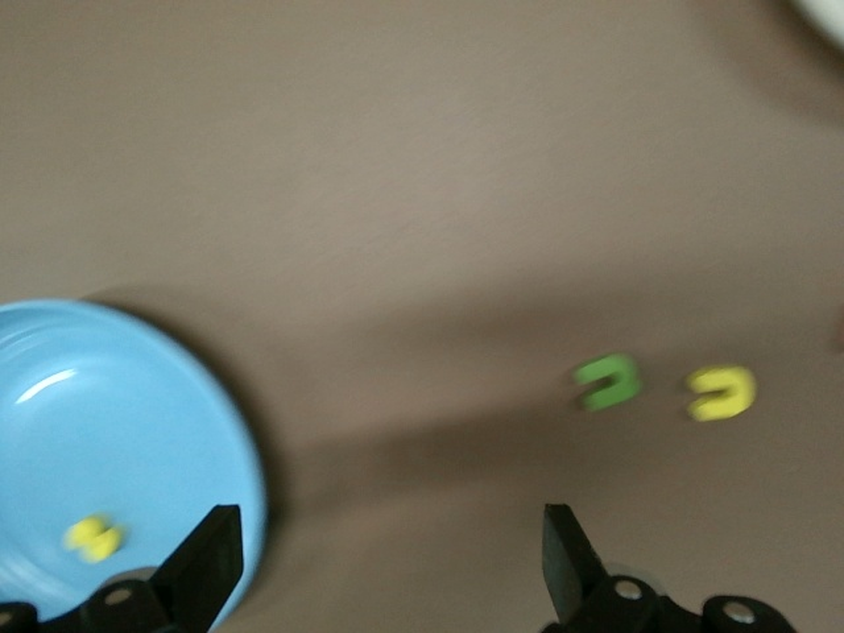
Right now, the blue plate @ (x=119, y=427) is 18.3 cm from the gripper tips.
